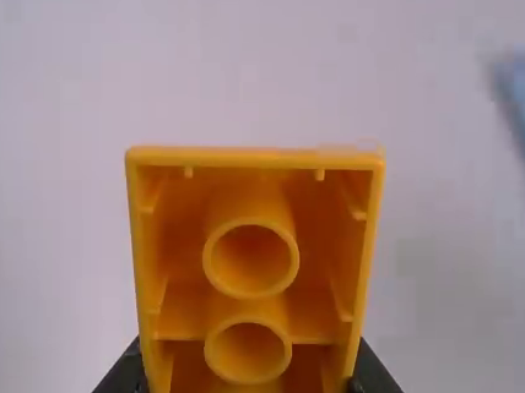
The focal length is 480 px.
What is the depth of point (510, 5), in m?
0.569
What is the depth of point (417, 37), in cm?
45.7
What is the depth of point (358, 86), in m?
0.395
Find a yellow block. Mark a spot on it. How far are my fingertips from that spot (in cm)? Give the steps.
Where the fingertips would meet: at (232, 358), depth ≈ 9.5 cm
Yellow block: at (250, 309), depth ≈ 7.7 cm
Ahead = object depth − fingertip depth = 7.7 − 9.5 = -1.8 cm
Right of the fingertips ≈ 0.3 cm
Down from the fingertips ≈ -1.4 cm
Straight-line distance = √(ahead² + right² + down²) = √((-1.8)² + 0.3² + (-1.4)²) = 2.3 cm
